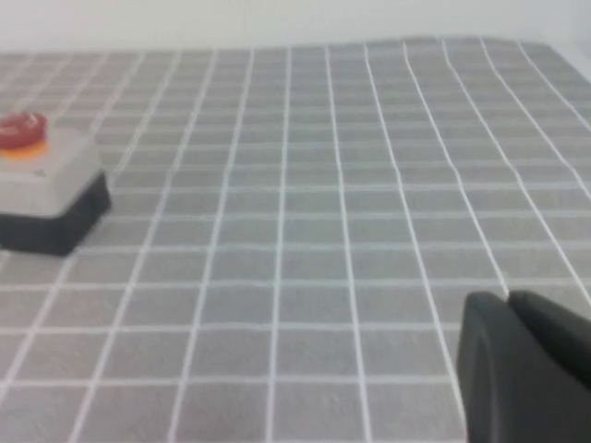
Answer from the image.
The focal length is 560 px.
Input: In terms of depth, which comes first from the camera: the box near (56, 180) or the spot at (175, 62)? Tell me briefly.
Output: the box near (56, 180)
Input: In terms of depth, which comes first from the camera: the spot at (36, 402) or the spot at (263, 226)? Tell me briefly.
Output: the spot at (36, 402)
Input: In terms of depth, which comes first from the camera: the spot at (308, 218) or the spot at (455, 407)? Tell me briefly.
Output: the spot at (455, 407)
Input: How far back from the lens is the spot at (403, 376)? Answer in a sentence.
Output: I'd estimate 301 millimeters.
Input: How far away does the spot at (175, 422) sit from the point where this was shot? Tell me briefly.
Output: Looks like 282 millimeters.
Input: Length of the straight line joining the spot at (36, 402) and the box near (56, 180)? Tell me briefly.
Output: Roughly 141 millimeters in a straight line.
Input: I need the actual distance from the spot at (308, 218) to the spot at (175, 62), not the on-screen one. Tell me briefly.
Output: 376 millimeters or so.
